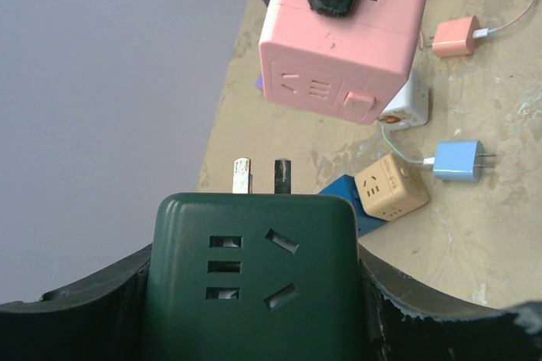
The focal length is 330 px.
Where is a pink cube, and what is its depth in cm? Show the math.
Location: (337, 60)
Opposite edges: (262, 31), (411, 60)
Size in pixels = √((411 - 262)² + (60 - 31)²) = 152 px
True size ≈ 5.7 cm
Distance = focal length × true size / size in pixels = 330 × 5.7 / 152 = 12.4 cm
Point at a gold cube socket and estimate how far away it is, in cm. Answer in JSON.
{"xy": [389, 183], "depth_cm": 37.0}
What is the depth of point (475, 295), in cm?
33.1
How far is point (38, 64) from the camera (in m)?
0.594
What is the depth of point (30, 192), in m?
0.586
